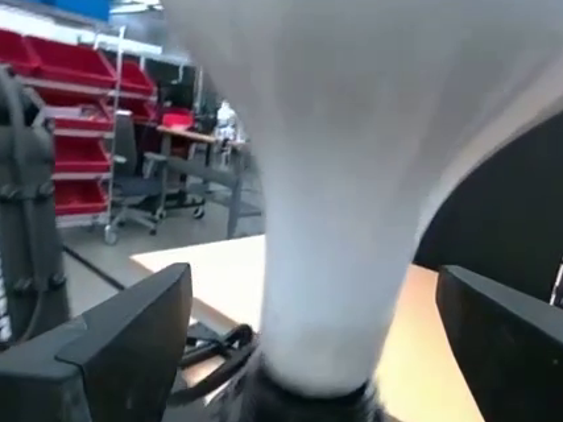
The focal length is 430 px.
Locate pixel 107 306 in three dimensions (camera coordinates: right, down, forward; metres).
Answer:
(-0.032, 0.017, 0.076)

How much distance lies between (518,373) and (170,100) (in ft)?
15.546

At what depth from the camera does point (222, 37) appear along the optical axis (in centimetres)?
6.7

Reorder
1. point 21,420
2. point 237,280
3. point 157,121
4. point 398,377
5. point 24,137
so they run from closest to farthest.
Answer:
1. point 21,420
2. point 24,137
3. point 398,377
4. point 237,280
5. point 157,121

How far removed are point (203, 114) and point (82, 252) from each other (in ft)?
5.525

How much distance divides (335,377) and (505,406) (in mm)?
34

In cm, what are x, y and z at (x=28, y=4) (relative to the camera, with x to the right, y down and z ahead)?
(-169.4, -138.1, 274.6)

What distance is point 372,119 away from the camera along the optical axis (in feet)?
0.230

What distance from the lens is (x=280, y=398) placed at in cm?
10.0

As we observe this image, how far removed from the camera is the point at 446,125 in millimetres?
71

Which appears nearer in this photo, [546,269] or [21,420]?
[21,420]

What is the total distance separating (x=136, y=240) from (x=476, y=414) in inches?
127.65

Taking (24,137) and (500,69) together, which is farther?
(24,137)

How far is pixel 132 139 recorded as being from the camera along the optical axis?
3.700 metres

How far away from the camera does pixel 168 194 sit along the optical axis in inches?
162.16

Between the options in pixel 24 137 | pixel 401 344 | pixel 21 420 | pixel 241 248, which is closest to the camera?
pixel 21 420

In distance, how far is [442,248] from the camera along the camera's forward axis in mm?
1317

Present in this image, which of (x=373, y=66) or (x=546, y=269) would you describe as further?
(x=546, y=269)

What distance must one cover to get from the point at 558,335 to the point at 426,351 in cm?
80.3

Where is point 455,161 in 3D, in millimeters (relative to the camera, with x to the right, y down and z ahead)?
(33, -9, 79)

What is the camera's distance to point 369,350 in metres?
0.097

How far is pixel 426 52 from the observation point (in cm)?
6.2

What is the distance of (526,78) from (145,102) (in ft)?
14.306
